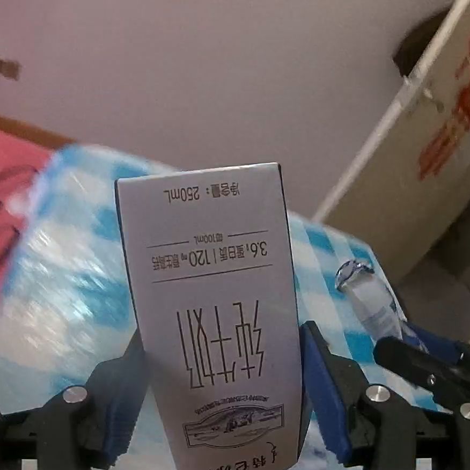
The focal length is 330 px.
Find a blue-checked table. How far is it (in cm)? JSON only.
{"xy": [60, 305], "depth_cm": 26.6}
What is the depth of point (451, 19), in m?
0.745
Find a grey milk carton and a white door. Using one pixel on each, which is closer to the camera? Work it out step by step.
Grey milk carton: pixel (210, 305), depth ≈ 10.0 cm
White door: pixel (446, 123), depth ≈ 108.3 cm
Comparison: 10.0 < 108.3
Closer to the camera: grey milk carton
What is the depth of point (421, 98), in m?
0.961
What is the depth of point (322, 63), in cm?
123.3
